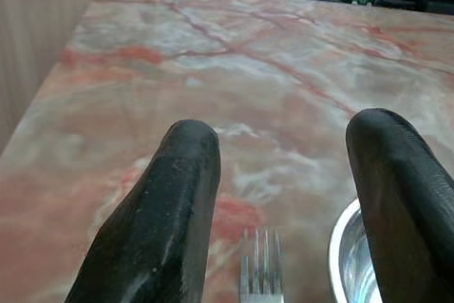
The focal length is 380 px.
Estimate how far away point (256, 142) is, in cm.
32.2
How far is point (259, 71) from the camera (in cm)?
44.6
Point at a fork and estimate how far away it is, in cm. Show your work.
Position in the image: (261, 294)
Edges: (239, 287), (283, 287)
Size in the image = 283 − 239 = 44 px
True size ≈ 2.4 cm
Distance from the camera = focal length × true size ÷ size in the image = 380 × 2.4 ÷ 44 = 20.7 cm
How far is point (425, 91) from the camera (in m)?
0.467
